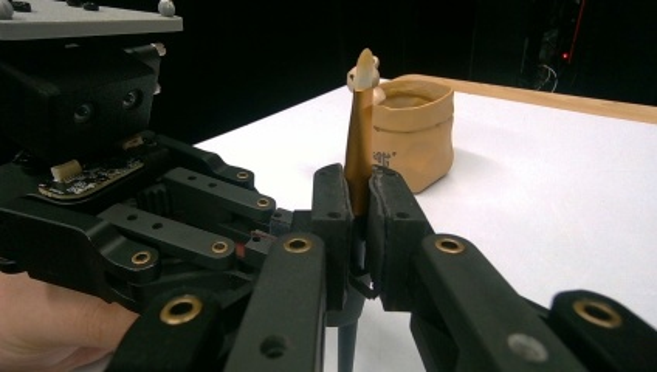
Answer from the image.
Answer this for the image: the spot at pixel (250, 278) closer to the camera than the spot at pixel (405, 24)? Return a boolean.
True
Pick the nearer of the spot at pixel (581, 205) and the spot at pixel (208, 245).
spot at pixel (208, 245)
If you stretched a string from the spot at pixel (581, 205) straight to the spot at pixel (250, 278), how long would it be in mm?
247
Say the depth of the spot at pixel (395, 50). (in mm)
1408
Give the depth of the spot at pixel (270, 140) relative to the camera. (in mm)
430
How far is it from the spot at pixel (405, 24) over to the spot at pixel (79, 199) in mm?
1500
